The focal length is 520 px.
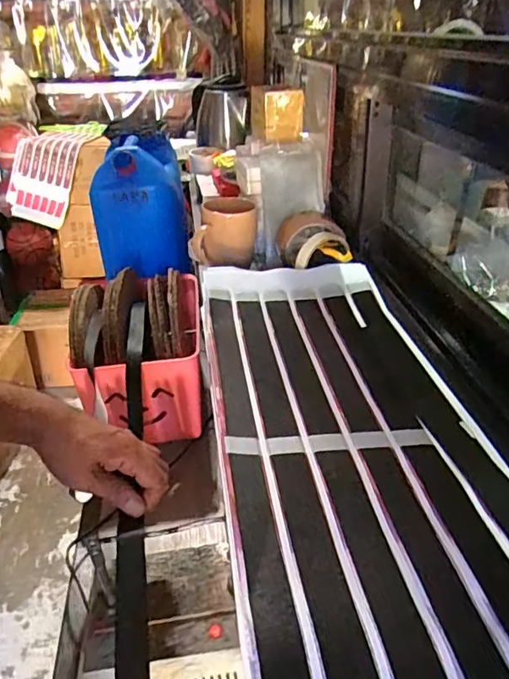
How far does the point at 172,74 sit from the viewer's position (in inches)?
92.44

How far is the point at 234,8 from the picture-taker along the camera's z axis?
56.37 inches

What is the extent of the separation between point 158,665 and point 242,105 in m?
0.96

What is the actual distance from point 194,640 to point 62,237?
7.134 feet

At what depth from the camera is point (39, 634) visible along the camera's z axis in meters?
1.42

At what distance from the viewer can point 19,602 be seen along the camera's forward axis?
149.4 cm

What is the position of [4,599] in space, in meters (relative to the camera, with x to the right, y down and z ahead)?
(-0.706, 0.730, 1.503)

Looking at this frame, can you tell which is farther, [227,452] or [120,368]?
[120,368]

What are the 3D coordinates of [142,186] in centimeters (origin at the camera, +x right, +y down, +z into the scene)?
(-21.6, -29.7, 97.8)

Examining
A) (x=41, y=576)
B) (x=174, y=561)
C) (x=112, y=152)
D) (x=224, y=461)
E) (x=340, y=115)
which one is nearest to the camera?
(x=224, y=461)

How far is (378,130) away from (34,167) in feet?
5.96

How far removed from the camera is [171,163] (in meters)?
1.11

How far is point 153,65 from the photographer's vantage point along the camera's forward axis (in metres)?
2.34

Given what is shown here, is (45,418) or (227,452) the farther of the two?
(45,418)

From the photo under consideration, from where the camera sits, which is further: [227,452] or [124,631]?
[124,631]

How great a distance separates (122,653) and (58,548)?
50.31 inches

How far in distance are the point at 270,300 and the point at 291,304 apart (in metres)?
0.03

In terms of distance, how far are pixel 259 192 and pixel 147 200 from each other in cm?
32.4

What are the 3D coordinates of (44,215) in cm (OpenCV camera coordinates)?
(-93.2, -54.8, 222.9)

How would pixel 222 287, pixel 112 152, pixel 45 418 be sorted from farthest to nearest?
pixel 112 152, pixel 222 287, pixel 45 418

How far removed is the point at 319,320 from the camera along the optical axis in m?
0.61

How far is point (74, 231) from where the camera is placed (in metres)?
2.33

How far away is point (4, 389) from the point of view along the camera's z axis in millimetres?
469
